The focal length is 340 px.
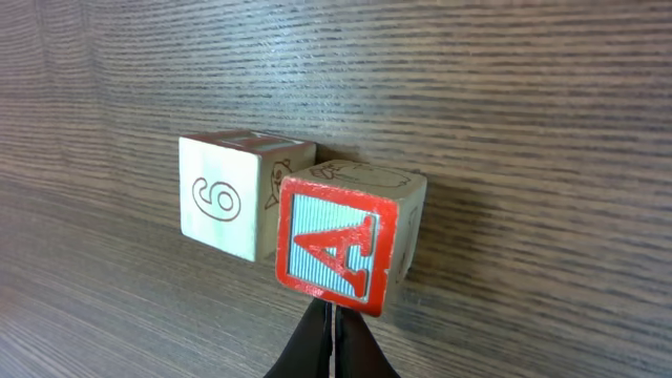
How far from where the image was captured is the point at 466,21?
8.4cm

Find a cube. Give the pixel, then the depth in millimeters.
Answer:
[336,244], 80 millimeters

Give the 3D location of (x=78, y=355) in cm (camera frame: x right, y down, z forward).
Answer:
(-16.5, 10.9, 21.9)

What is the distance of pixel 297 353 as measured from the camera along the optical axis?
0.06 m

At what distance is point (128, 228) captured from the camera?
0.543ft

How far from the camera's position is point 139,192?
15.6 centimetres

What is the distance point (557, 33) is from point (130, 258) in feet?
0.63

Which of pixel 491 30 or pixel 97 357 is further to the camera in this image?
pixel 97 357

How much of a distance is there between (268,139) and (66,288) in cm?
19.0

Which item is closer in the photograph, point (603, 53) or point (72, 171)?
point (603, 53)

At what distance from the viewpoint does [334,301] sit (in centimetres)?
8.3

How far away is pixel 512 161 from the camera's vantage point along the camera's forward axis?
0.09 m

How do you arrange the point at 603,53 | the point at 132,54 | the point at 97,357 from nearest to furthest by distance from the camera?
the point at 603,53 < the point at 132,54 < the point at 97,357

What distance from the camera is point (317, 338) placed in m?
0.07

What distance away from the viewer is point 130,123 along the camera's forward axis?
5.83 inches

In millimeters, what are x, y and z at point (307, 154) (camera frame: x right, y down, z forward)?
(-8, -10, 104)

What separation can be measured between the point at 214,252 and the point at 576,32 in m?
0.14

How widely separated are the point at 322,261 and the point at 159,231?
0.350 ft
